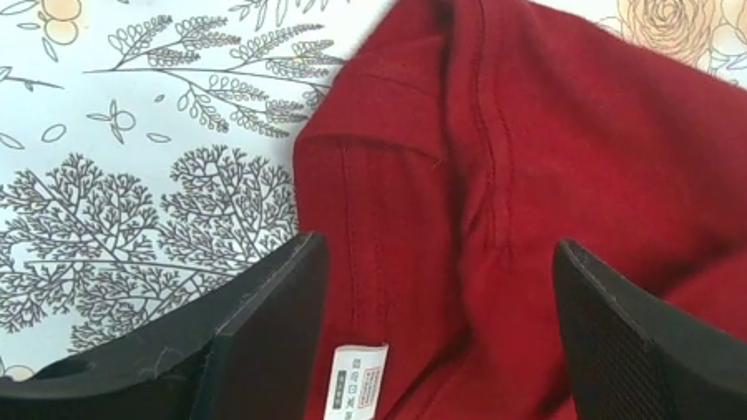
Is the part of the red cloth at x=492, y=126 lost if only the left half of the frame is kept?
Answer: yes
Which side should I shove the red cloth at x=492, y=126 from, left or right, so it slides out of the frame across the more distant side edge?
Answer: right
